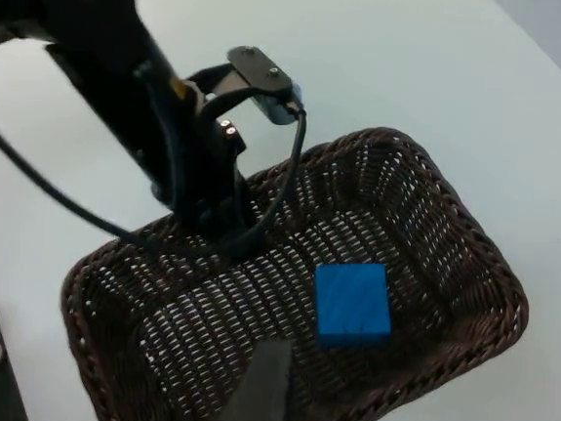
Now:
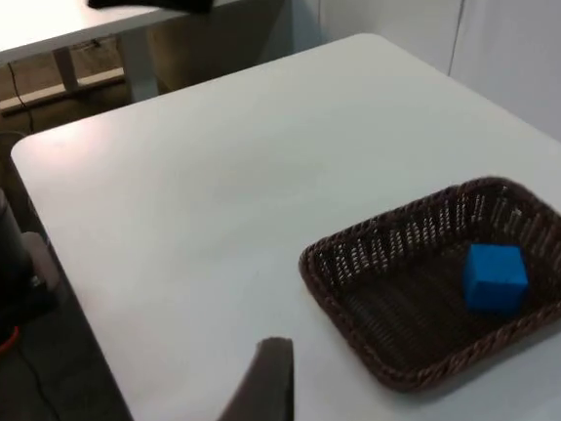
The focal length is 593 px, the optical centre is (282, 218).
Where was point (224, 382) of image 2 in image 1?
out of view
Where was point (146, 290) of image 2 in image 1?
hidden
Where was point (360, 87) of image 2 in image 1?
[373, 11]
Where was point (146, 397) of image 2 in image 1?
out of view
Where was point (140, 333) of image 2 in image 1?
[67, 378]
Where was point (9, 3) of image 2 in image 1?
out of view
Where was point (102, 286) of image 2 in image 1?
[30, 306]
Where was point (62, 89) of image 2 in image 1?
out of view
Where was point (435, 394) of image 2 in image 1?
out of view
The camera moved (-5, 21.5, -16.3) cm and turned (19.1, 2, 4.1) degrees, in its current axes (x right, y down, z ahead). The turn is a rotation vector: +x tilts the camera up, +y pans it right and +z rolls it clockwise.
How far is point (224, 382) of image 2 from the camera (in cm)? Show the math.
In image 1: out of view, so can't triangulate
Depth by eye: about 58.8 cm
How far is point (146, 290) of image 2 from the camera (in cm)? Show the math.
In image 1: hidden, so can't triangulate
Depth by eye: about 67.7 cm
